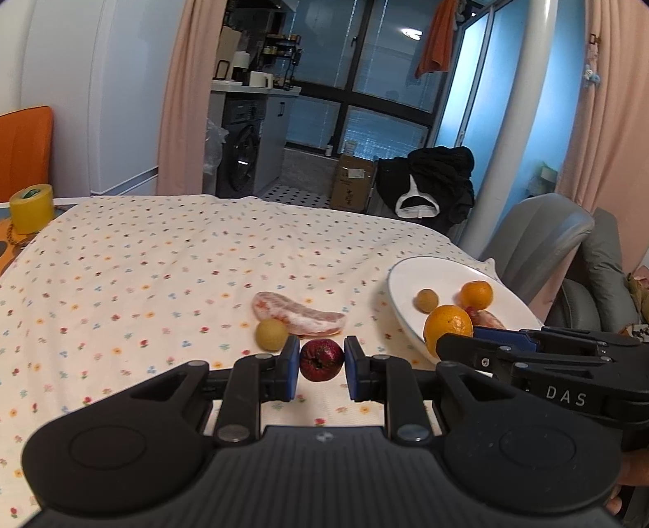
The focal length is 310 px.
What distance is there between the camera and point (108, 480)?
0.04 meters

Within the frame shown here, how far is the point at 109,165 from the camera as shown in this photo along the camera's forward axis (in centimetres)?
74.5

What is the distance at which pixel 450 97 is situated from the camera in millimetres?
2049

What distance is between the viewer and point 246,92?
1.47 meters

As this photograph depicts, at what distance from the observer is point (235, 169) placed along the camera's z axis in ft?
5.66

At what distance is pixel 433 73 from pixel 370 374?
9.372 ft

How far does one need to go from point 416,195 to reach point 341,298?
3.181 feet

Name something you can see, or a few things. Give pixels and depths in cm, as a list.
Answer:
- small dark red fruit (321, 360): 13.4 cm
- small tan round fruit (271, 334): 23.8 cm
- peeled pink citrus segment (298, 315): 26.1 cm

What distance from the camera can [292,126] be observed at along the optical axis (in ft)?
8.69

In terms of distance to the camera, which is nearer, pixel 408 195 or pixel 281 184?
pixel 408 195

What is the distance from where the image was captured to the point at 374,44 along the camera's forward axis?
7.104 ft

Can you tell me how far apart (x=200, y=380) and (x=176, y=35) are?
3.980ft

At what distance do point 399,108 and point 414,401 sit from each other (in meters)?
2.80

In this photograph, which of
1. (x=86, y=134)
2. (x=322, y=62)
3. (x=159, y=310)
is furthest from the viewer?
(x=322, y=62)

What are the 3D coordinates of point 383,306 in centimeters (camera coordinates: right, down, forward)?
(6.5, 4.7, 33.4)

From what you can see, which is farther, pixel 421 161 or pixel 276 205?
pixel 421 161

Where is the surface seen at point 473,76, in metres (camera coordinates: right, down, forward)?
(0.951, -1.204, 1.529)

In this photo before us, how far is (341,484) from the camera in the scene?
4.5cm
